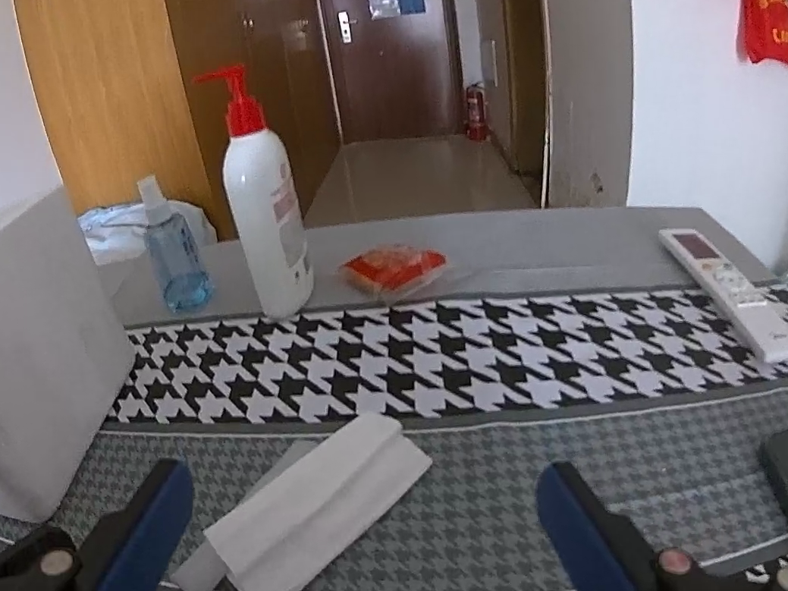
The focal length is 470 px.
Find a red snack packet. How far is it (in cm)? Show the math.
Pixel: (390, 270)
Opposite edges: (340, 272), (441, 272)
Size in pixels = 441 - 340 = 101 px
True size ≈ 8.6 cm
Distance from the camera = focal length × true size / size in pixels = 470 × 8.6 / 101 = 40.0 cm
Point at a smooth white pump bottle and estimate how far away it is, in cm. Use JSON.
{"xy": [259, 188], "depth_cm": 31.0}
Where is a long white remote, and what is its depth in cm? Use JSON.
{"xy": [757, 322], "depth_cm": 25.6}
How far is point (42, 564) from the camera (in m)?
0.06
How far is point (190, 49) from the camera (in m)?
1.19
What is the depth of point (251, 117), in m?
0.30
